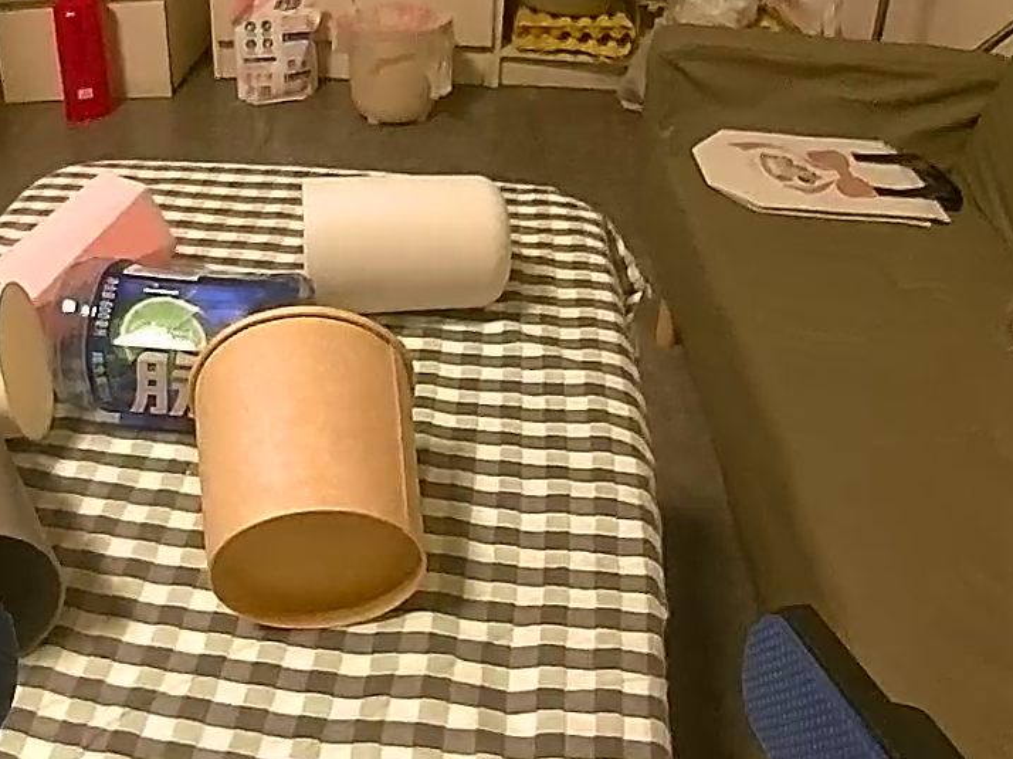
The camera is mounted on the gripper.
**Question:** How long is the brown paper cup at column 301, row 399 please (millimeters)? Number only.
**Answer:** 117

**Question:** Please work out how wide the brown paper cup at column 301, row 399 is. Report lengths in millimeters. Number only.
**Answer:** 73

